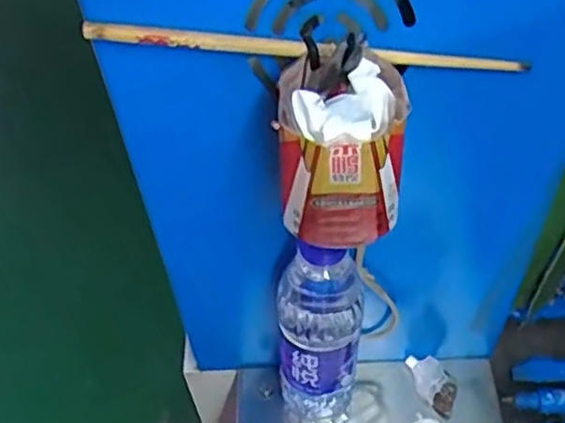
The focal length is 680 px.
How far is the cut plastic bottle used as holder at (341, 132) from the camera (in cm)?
36.5
